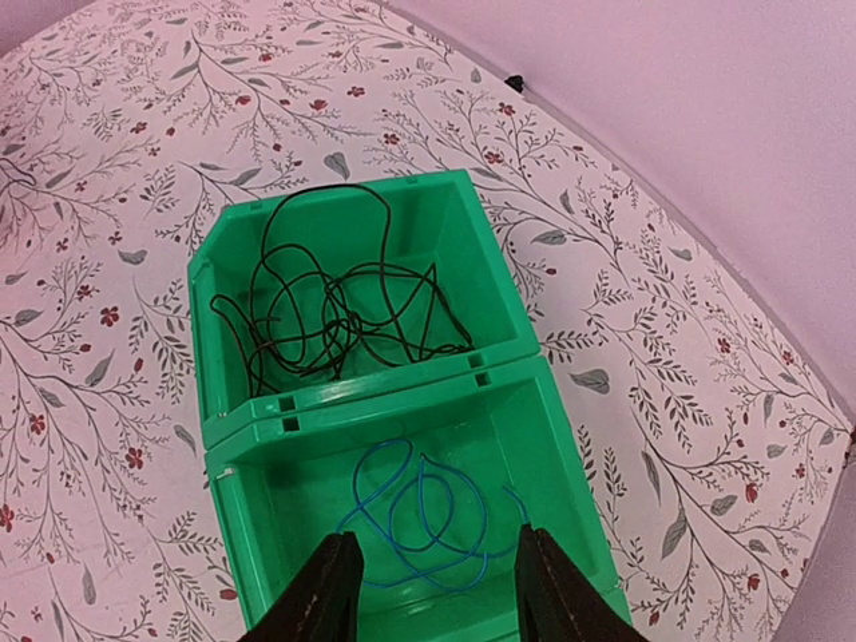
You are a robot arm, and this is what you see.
<question>how much further does the gripper need to advance to be level with the green three-part plastic bin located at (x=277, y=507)
In inches, please.</question>
<answer>4 in.</answer>
<question>How far should you strafe to line up with the green three-part plastic bin (inches)?</question>
<answer>It comes to 3 in left.</answer>
